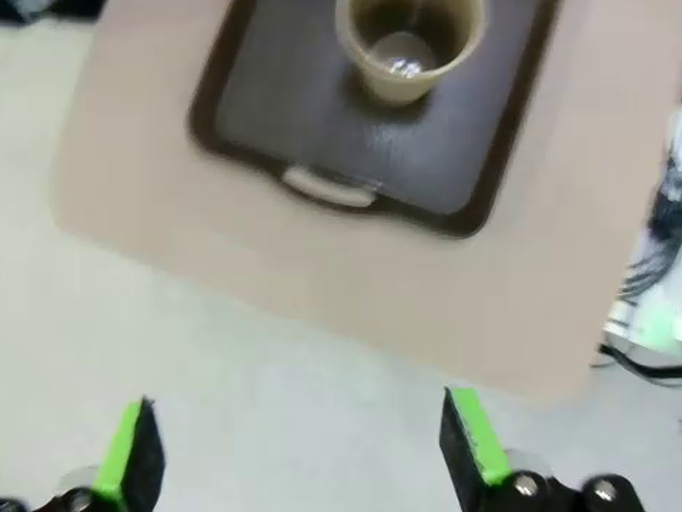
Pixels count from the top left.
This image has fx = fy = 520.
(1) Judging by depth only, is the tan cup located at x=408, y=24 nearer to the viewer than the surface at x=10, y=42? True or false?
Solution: True.
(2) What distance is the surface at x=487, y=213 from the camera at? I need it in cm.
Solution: 43.3 centimetres.
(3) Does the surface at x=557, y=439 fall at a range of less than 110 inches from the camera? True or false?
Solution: True.
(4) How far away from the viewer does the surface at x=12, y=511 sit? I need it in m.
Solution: 0.082 metres.
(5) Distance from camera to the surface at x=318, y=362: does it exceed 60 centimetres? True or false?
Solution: True.
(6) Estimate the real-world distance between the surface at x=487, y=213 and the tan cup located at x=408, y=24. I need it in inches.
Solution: 7.2 inches.
